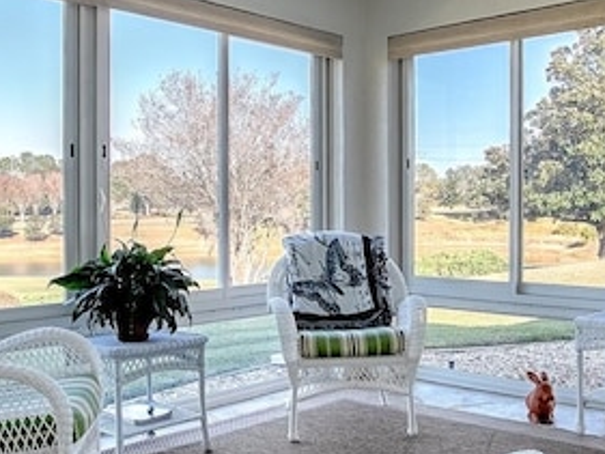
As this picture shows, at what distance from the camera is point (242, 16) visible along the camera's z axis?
14.3 ft

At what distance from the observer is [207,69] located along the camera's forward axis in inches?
171

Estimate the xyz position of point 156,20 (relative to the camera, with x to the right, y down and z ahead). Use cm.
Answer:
(-77, -108, 403)

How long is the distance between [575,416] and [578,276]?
0.76m

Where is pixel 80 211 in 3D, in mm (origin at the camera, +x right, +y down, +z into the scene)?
(-1061, -71, 3678)

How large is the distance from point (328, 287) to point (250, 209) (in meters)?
0.78

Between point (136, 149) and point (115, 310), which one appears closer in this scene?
point (115, 310)

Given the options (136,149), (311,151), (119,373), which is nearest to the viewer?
(119,373)

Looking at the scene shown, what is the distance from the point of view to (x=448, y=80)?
4.80m

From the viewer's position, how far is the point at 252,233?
452 cm

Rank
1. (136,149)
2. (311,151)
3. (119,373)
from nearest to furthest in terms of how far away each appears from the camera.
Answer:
(119,373), (136,149), (311,151)

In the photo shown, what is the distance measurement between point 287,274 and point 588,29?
6.91 ft

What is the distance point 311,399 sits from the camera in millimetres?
4305

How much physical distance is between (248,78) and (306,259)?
47.5 inches

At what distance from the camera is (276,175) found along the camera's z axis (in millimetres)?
4694

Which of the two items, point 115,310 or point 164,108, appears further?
point 164,108

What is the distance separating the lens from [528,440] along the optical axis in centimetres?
352

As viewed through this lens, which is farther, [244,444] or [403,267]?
[403,267]

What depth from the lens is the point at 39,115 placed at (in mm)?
3579

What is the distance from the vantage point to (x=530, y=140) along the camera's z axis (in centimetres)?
440

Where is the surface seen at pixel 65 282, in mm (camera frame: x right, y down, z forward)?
(-971, 231, 3148)

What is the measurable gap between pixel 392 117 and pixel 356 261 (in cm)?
129

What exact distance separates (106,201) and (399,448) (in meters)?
1.83
